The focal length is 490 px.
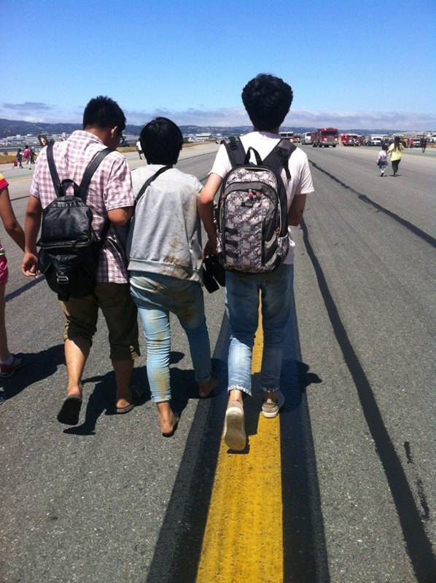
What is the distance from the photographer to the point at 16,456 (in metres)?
2.84

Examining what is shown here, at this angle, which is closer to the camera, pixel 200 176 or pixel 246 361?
pixel 246 361

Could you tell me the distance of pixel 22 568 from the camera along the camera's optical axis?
6.83 ft

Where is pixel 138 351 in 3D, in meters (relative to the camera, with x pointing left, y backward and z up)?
(0.53, -3.29, -0.41)

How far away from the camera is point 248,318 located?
296 centimetres

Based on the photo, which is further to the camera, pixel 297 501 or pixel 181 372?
pixel 181 372

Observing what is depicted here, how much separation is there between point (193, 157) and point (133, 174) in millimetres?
42407

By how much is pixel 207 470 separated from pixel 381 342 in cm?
228

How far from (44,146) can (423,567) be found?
3.01m

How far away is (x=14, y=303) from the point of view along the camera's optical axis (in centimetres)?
573

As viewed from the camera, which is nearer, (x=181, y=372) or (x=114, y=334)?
(x=114, y=334)

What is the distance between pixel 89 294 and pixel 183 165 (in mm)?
30090

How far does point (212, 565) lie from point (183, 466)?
673 millimetres

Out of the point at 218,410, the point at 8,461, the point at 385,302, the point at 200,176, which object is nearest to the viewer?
the point at 8,461

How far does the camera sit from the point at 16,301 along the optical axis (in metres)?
5.81

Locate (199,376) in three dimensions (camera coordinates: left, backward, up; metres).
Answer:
(0.13, -3.38, -0.59)

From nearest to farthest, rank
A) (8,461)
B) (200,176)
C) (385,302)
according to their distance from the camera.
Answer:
(8,461), (385,302), (200,176)

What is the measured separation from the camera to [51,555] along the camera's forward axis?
84.4 inches

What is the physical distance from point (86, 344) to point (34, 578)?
4.78ft

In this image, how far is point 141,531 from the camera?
2252 millimetres

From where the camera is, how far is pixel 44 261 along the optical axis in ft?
9.46

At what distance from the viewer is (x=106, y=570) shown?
206 centimetres

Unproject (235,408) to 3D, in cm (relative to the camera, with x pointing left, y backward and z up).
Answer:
(-10, -273, -66)
